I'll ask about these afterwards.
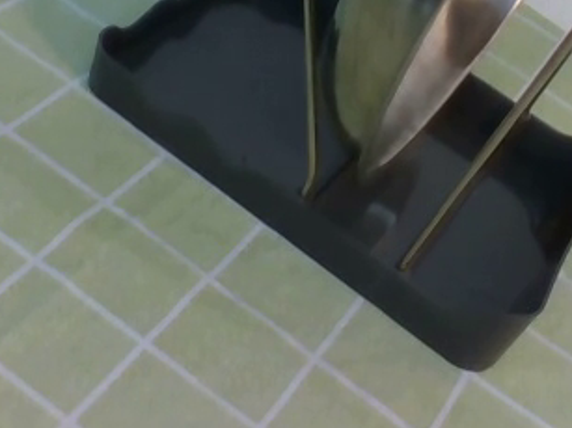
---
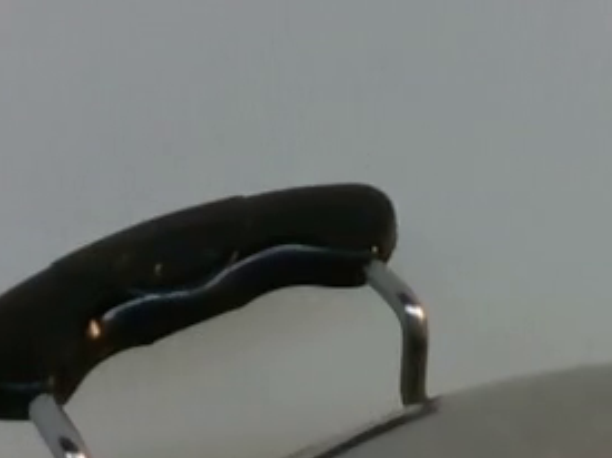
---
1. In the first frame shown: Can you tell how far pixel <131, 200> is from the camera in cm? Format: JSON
{"result_cm": 43.0}
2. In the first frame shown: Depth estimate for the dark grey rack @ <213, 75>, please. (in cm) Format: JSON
{"result_cm": 49.0}
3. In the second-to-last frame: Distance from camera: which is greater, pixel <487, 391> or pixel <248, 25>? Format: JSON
{"result": "pixel <248, 25>"}
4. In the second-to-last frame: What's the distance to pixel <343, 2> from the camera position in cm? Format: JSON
{"result_cm": 36.1}
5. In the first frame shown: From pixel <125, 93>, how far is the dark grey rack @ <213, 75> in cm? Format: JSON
{"result_cm": 5.1}
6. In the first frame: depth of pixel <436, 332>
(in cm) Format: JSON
{"result_cm": 42.8}
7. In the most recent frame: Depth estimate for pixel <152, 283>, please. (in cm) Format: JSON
{"result_cm": 25.6}
